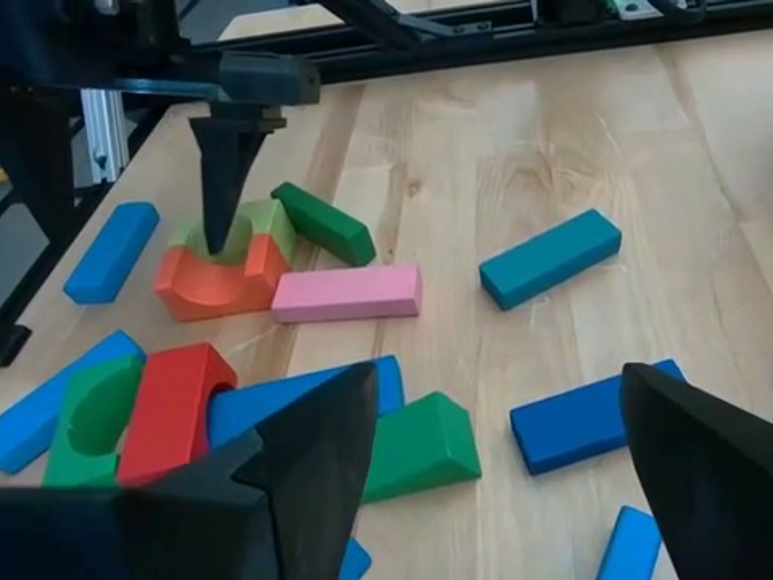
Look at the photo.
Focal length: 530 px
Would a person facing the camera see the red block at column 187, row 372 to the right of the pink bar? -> yes
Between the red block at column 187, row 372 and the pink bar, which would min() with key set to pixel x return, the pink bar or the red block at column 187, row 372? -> the red block
